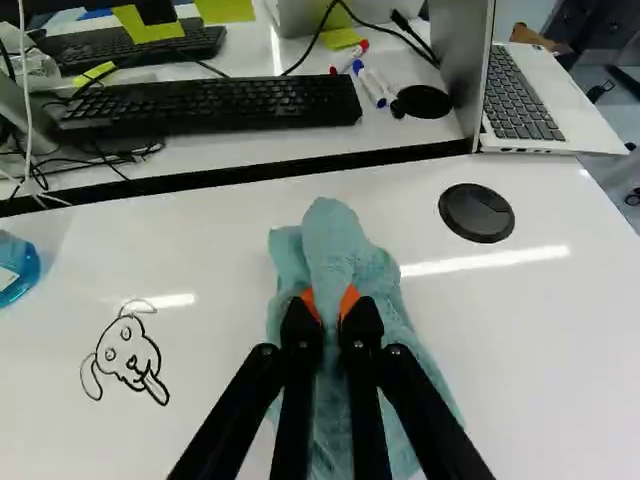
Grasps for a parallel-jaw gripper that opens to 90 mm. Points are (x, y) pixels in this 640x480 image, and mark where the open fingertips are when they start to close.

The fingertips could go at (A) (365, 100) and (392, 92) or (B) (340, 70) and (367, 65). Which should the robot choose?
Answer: A

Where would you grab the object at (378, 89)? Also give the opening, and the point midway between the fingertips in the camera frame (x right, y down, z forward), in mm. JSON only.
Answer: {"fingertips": [[360, 96], [396, 93]], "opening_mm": 60, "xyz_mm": [82, -256, 393]}

